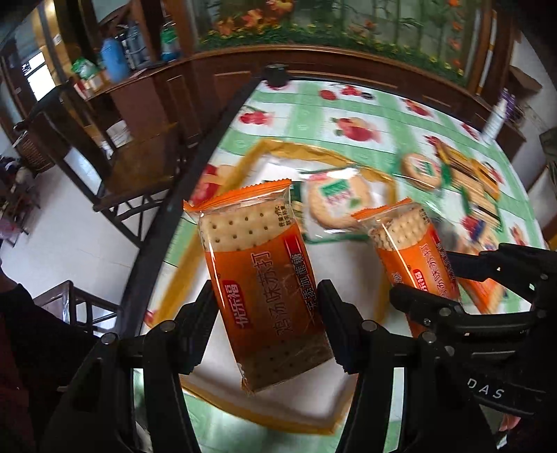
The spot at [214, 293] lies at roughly 10.1 cm from the camera.
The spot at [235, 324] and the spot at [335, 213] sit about 16.3 cm from each other.
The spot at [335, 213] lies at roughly 21.9 cm from the camera.
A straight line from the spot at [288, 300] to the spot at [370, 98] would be 51.8 cm long.
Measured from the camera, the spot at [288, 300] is 10.5 cm away.
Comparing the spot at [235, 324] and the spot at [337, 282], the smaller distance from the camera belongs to the spot at [235, 324].
